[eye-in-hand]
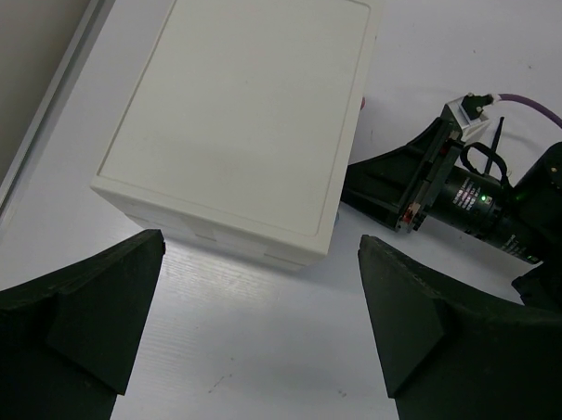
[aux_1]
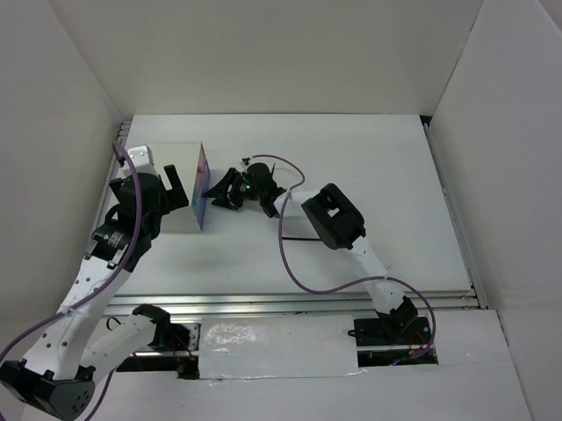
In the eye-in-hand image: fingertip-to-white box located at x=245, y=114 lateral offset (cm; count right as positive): -1.5
